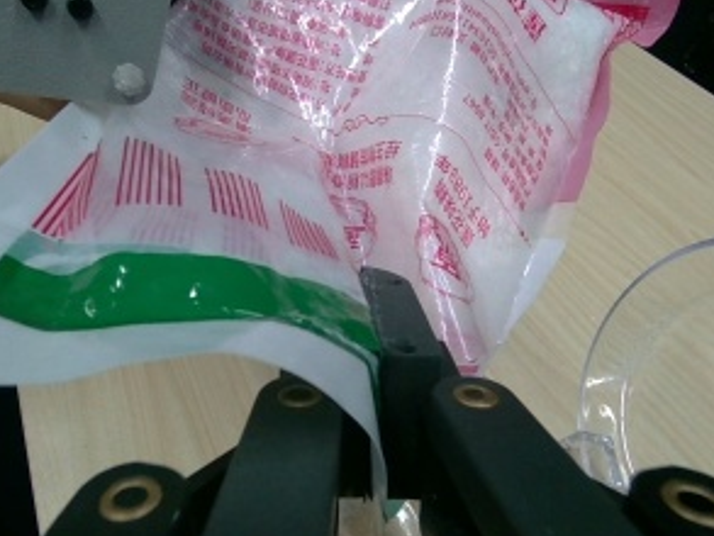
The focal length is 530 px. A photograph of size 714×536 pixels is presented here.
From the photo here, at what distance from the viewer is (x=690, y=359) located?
31.7 cm

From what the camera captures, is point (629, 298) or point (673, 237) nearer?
point (629, 298)

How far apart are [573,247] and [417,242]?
0.821 ft

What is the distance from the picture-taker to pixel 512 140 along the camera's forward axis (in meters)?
0.15

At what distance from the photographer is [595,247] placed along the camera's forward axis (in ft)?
1.20

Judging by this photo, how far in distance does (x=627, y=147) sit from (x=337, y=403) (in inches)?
17.49

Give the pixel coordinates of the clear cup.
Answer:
(698,352)

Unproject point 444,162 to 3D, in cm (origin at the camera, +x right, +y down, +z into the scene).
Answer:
(2.4, -2.9, 14.9)

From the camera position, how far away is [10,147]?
355 mm

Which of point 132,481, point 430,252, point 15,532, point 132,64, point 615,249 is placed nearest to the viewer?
point 132,481

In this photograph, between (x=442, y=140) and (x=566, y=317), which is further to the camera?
(x=566, y=317)

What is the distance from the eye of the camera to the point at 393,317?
0.307 feet

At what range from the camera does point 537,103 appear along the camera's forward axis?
6.09 inches

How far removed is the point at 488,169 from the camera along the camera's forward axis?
153mm

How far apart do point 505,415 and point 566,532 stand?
0.02 m

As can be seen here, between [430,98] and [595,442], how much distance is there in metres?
0.11

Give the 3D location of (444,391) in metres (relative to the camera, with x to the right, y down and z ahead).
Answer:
(0.013, 0.018, 0.078)

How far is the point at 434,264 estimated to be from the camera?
145 mm
